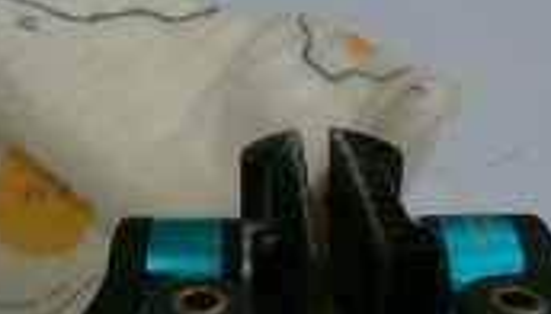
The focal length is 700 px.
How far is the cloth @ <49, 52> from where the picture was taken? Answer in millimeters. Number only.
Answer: 128
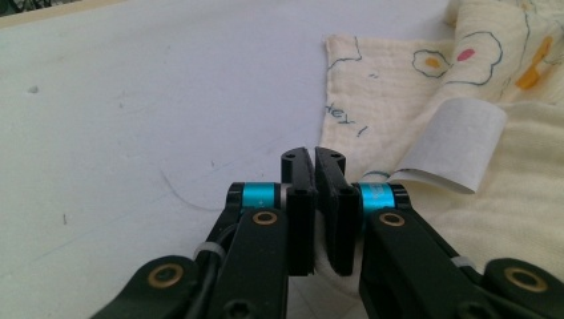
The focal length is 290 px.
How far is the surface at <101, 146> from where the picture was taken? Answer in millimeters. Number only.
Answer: 147
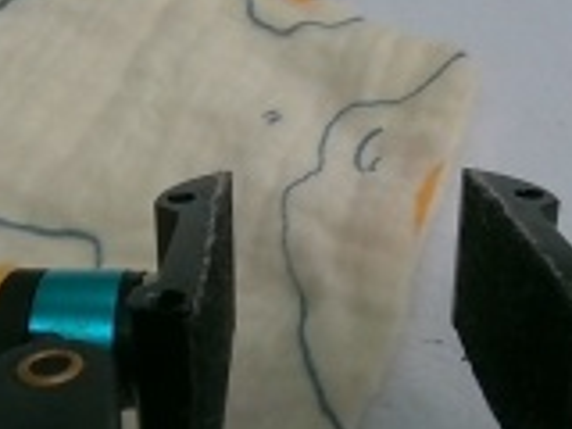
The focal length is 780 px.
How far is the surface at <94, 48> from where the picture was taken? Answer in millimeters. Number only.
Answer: 156
